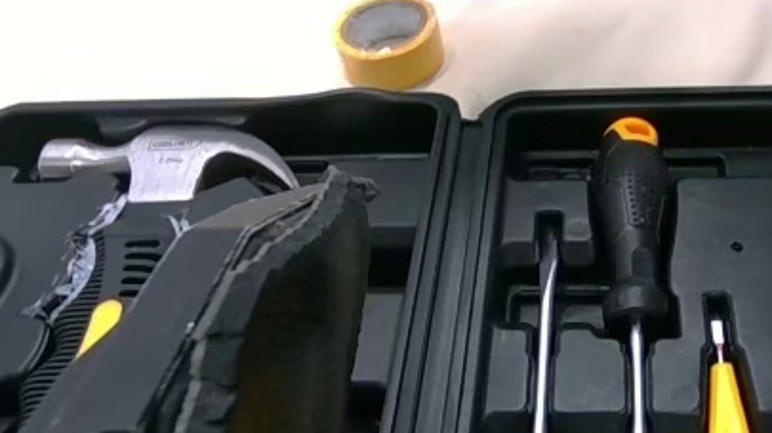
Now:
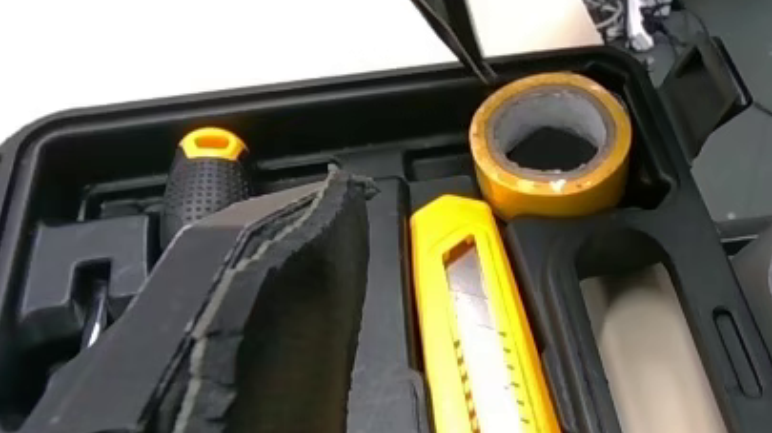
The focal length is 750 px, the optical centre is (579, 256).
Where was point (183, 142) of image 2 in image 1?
[615, 126]
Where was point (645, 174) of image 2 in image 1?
out of view
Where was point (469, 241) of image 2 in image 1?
out of view
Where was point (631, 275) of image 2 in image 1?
out of view
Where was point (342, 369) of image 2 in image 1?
on the gripper
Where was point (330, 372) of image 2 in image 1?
on the gripper
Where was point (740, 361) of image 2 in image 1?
out of view
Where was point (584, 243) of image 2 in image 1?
out of view
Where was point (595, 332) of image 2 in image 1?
out of view
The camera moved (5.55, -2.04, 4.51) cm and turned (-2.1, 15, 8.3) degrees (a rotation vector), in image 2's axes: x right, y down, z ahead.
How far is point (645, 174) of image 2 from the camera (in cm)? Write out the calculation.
Same point in image 1: out of view, so can't triangulate
Depth by eye ≈ 23.8 cm
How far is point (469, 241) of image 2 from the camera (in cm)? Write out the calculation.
Same point in image 1: out of view, so can't triangulate
Depth by eye ≈ 22.2 cm
